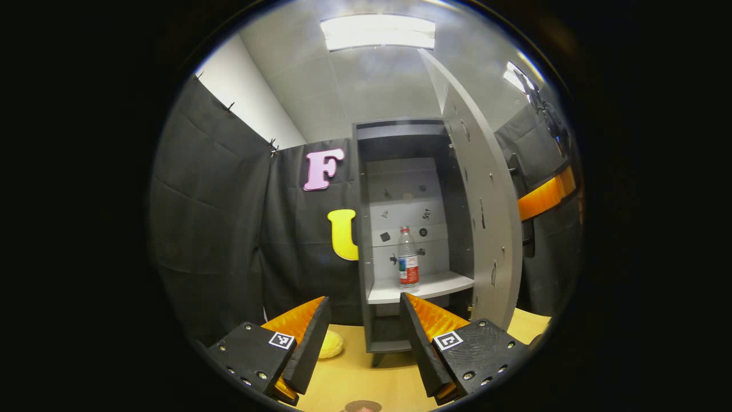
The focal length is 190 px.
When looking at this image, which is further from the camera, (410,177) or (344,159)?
(344,159)

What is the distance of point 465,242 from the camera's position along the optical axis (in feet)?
1.803

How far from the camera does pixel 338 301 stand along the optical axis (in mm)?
918

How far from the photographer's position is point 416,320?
0.345ft

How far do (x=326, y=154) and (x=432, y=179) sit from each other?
76.1 cm

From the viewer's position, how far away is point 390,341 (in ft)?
1.543

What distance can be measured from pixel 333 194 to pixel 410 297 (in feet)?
3.323

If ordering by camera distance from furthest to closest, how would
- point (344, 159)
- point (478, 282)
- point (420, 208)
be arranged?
point (344, 159)
point (420, 208)
point (478, 282)

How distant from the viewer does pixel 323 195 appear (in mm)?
1121

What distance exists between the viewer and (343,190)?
3.634 ft

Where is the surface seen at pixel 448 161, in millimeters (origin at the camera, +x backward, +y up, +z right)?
(-639, 211, 330)

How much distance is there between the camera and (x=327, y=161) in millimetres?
1214

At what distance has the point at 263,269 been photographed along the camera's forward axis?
1.050 meters

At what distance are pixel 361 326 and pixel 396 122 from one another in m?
1.142

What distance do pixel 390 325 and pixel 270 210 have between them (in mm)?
1082

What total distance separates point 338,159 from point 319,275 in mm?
854

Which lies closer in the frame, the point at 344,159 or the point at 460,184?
the point at 460,184

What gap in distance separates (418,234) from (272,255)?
91.4 centimetres

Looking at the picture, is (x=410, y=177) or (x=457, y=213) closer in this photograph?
(x=457, y=213)

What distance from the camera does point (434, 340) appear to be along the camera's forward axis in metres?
0.073

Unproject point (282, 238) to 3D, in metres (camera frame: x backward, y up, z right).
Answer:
(-1.073, -0.213, -0.520)

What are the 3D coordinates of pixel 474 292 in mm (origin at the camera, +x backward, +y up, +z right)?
(-425, -290, 340)

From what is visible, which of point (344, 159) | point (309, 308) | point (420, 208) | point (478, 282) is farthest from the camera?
point (344, 159)
